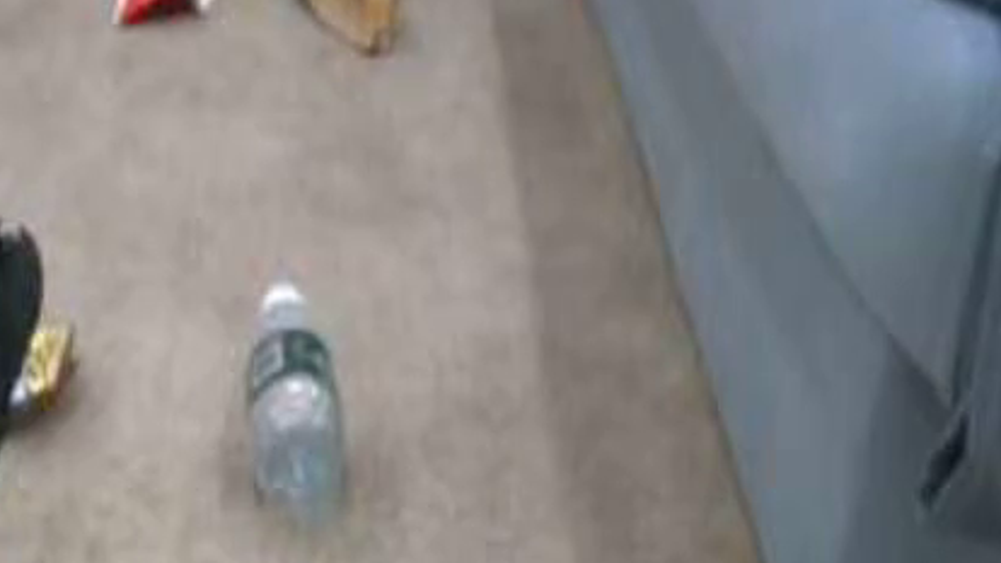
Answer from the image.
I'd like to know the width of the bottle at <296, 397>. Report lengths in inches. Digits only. 2.2
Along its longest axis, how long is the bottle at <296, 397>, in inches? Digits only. 5.9
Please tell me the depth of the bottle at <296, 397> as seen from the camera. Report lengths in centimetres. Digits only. 71.2
